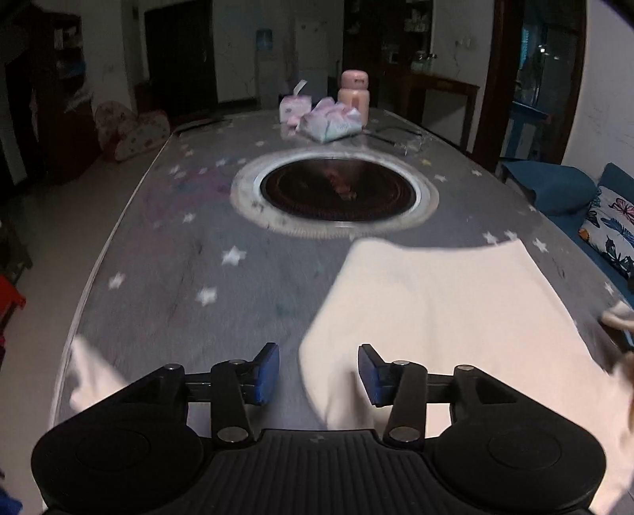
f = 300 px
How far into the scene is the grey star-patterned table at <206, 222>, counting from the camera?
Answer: about 351 mm
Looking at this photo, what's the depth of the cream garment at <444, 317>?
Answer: about 236 mm
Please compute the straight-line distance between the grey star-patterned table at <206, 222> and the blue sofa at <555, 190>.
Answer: about 1316 mm
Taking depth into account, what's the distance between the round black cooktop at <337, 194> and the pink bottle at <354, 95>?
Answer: about 382 mm
